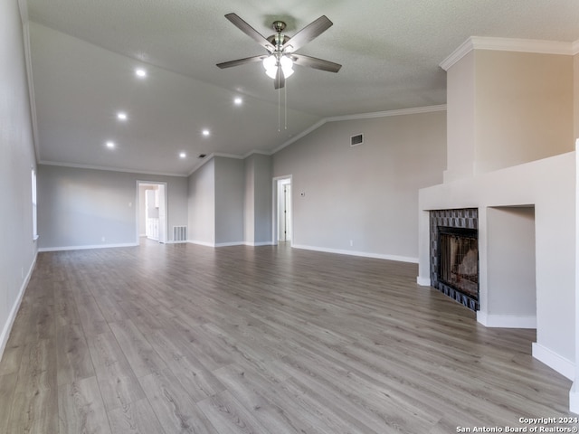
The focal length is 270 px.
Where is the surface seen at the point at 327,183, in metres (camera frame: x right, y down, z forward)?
(0.98, -0.87, 6.83)

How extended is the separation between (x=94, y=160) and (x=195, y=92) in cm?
481

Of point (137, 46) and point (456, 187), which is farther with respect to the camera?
point (137, 46)

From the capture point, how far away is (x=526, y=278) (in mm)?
2316

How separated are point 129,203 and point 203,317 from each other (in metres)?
7.61

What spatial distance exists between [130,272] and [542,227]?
5379 millimetres

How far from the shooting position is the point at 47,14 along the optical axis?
2996 millimetres

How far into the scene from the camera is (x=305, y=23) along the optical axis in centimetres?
296

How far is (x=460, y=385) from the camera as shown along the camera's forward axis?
59.4 inches

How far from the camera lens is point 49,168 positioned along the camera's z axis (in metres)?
7.45

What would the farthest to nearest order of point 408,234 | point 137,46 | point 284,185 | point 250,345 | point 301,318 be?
point 284,185
point 408,234
point 137,46
point 301,318
point 250,345

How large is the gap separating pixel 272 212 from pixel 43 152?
6.24 meters

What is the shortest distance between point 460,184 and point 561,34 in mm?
1977

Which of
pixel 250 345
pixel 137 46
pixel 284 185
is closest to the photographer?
pixel 250 345

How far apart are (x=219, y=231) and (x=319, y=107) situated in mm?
4779

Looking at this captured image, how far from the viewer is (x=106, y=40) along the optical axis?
3422mm

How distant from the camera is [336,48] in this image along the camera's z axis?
3354 mm

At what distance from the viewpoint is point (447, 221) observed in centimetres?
323

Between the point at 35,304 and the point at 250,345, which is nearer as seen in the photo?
the point at 250,345

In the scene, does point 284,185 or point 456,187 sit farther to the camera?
point 284,185

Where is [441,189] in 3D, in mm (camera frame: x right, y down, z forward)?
(1828, -333, 3221)

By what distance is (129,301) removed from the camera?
120 inches

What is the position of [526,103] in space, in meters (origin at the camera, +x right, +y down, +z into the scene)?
(2.70, -1.30, 3.05)
